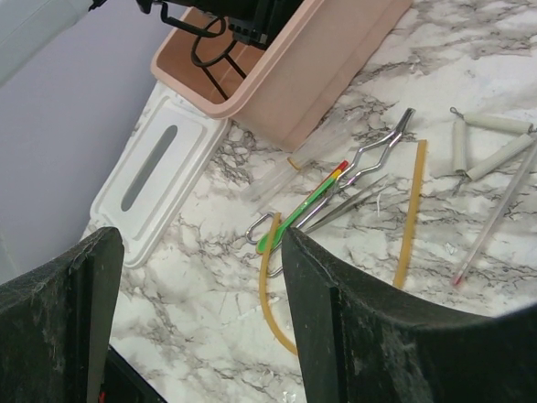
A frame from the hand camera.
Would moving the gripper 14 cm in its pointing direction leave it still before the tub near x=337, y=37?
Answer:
yes
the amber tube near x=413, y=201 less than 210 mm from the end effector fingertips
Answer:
no
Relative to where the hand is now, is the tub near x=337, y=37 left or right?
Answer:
Right for the tub near x=337, y=37.
